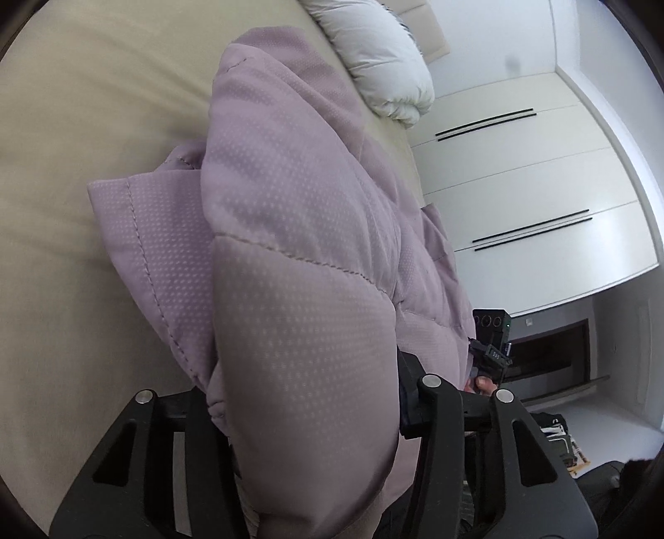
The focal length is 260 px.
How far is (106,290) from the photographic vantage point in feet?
0.314

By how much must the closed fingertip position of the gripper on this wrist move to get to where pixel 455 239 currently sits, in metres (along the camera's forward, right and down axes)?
(1.653, 1.022, -0.258)

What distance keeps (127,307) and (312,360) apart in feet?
0.354

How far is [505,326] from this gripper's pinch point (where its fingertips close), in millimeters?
434

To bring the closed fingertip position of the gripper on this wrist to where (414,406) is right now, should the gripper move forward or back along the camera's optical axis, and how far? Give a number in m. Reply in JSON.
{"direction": "back", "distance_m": 0.054}

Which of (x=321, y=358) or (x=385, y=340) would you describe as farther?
(x=385, y=340)

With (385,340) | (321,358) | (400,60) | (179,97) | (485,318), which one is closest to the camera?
(321,358)

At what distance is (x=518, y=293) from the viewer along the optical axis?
4.851 feet

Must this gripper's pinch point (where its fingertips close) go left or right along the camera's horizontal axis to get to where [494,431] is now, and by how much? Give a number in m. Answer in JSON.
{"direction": "right", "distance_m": 0.053}

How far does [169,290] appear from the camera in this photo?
2.90 inches

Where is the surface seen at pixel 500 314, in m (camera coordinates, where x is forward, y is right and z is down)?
(0.396, 0.339, 0.087)

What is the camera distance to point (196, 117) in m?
0.159

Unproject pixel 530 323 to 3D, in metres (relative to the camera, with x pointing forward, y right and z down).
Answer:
(2.675, 2.947, 0.774)

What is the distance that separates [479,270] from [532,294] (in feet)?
1.586

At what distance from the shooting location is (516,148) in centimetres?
150.7

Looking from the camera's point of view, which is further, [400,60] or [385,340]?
[400,60]

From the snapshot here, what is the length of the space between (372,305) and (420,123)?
2596 mm

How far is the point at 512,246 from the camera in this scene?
1.537 meters

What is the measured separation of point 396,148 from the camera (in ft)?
2.844

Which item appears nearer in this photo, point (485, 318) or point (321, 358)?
point (321, 358)

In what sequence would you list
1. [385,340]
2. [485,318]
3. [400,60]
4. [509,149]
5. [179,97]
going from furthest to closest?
1. [509,149]
2. [400,60]
3. [485,318]
4. [179,97]
5. [385,340]

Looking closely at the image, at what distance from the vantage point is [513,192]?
1.534 m

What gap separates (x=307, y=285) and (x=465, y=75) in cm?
269.8

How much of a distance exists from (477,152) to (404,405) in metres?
2.333

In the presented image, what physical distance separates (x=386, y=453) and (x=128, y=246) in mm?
116

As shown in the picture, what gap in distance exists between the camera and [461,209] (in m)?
1.780

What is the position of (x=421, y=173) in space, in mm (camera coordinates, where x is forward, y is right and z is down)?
(2009, 865, -828)
